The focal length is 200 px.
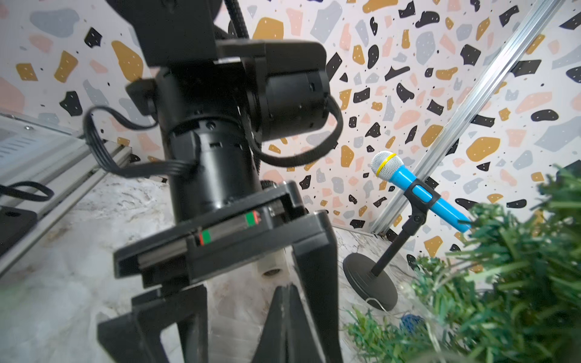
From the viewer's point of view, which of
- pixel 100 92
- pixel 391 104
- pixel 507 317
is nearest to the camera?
pixel 507 317

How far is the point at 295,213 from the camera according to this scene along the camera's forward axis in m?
0.090

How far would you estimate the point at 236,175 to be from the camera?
0.354 feet

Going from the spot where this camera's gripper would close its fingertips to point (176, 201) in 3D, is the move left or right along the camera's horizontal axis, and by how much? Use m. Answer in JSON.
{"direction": "left", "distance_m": 0.056}

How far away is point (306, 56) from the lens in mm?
129

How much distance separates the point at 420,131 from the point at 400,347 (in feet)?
1.870

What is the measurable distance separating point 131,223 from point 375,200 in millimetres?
619

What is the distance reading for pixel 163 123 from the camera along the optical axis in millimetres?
111

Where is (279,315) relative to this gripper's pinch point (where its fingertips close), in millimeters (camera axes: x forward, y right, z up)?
(-22, -3, 5)

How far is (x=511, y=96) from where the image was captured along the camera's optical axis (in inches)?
18.98

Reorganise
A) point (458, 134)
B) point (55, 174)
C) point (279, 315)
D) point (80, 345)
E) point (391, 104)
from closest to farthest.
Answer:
point (279, 315), point (80, 345), point (55, 174), point (391, 104), point (458, 134)

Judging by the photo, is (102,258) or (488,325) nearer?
(488,325)

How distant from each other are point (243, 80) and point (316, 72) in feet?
0.160

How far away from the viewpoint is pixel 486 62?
50.8 cm

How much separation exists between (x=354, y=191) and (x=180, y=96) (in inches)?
22.45

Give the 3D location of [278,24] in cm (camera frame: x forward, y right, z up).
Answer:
(38.9, -1.5, 27.7)

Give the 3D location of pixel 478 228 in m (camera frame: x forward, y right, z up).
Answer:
(0.110, 0.104, -0.024)

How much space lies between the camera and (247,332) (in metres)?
0.235

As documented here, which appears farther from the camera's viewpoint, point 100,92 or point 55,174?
point 100,92

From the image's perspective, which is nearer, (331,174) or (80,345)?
(80,345)

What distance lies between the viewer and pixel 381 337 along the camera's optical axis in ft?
0.455

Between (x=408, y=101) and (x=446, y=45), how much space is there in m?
0.131

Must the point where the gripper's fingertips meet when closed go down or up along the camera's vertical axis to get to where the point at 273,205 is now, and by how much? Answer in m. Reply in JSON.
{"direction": "up", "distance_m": 0.040}

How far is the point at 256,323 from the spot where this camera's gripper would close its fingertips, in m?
0.193

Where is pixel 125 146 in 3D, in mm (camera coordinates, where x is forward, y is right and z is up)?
(417, -330, 64)

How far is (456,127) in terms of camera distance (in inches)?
21.67

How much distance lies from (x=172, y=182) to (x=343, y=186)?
0.540 metres
